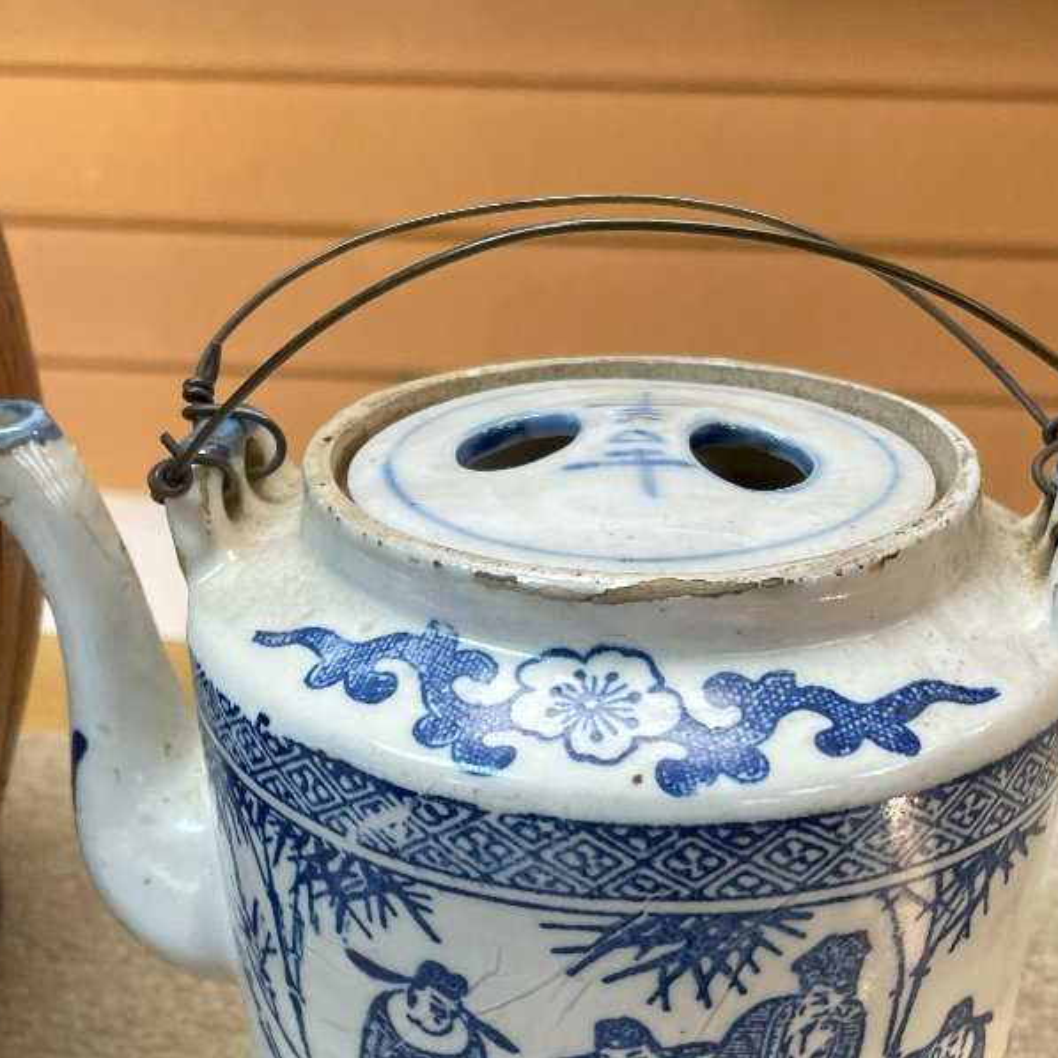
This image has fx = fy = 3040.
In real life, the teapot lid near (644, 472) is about 9 cm long.
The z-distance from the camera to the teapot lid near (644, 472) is 45 cm.
